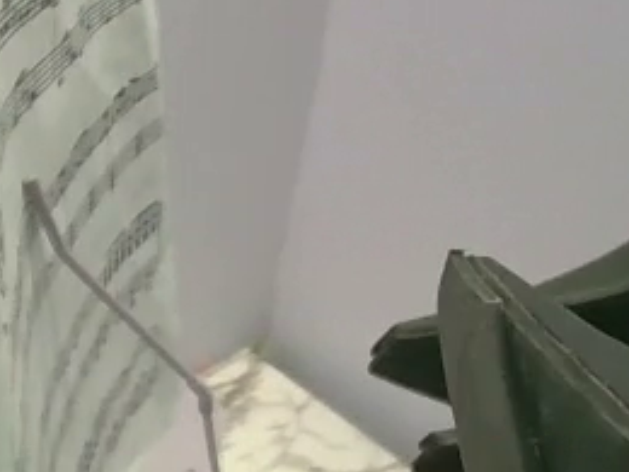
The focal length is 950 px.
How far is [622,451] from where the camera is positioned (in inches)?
3.21

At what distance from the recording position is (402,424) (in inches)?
42.37

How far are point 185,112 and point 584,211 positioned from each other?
376 millimetres

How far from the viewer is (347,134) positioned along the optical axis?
40.09 inches

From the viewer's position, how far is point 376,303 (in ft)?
3.506

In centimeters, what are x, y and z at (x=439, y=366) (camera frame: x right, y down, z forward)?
(3.6, 3.8, 28.5)

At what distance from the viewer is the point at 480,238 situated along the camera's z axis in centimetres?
94.8

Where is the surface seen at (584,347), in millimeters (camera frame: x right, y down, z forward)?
(29, 12, 105)

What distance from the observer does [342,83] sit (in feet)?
3.281

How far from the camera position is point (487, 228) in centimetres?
94.0

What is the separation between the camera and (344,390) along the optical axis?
112.0cm

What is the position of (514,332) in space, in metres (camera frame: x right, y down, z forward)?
(0.023, 0.011, 0.114)

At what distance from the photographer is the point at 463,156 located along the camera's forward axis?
93.0 cm

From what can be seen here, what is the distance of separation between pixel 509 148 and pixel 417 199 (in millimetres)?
128
